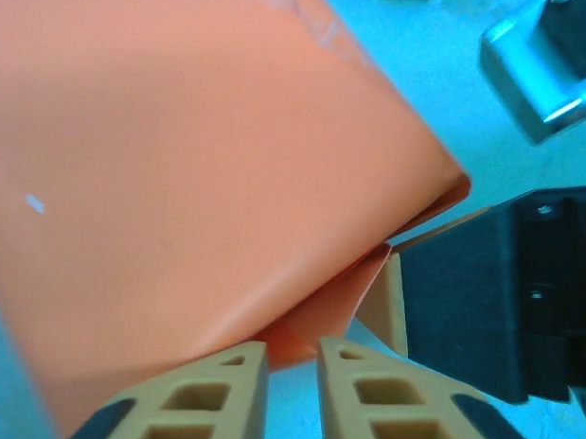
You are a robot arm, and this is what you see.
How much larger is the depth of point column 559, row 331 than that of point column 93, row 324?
Something like 0.024 m.
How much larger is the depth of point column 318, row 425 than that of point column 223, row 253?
Something like 0.058 m.
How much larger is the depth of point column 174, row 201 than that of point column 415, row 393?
Something like 0.030 m.
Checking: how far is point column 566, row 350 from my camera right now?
It's roughly 0.106 m from the lens.
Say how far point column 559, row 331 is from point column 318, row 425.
They're about 0.097 m apart.
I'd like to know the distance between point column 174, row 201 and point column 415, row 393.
Around 0.071 m.
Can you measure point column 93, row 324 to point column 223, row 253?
Close to 0.034 m.
